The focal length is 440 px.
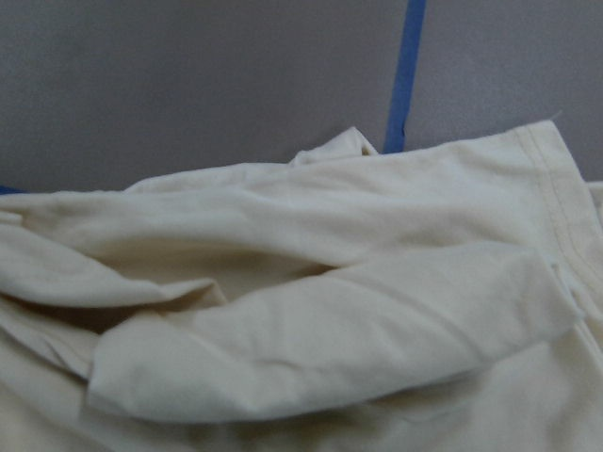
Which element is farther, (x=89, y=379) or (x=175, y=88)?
(x=175, y=88)

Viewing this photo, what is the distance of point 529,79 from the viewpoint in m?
0.234

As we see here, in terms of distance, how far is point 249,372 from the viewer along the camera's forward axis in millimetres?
150

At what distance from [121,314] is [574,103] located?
0.245m

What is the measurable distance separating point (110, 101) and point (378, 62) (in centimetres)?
14.0

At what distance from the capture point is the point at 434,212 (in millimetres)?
197

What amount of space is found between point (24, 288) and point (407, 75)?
7.97 inches

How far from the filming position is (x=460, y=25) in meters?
0.243

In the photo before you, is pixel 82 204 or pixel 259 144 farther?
pixel 259 144

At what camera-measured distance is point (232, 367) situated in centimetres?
15.1

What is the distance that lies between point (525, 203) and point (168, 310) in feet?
0.540

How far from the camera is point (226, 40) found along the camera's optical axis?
0.235 metres

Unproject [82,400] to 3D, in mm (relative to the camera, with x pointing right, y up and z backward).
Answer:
(-79, -63, -155)

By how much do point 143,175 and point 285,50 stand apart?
100mm

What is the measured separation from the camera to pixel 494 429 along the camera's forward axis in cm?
17.2

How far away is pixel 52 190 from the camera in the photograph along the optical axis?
0.204 meters

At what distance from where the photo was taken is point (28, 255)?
170mm

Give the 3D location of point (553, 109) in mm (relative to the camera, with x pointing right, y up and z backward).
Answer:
(132, 61, -229)

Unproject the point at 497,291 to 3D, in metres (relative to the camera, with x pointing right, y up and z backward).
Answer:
(0.066, -0.023, -0.147)

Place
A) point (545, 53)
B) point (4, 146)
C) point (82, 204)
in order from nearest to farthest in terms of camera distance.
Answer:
point (82, 204), point (4, 146), point (545, 53)

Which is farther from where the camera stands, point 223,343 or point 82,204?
point 82,204

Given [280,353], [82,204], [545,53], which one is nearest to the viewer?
[280,353]

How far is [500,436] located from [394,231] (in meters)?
0.092
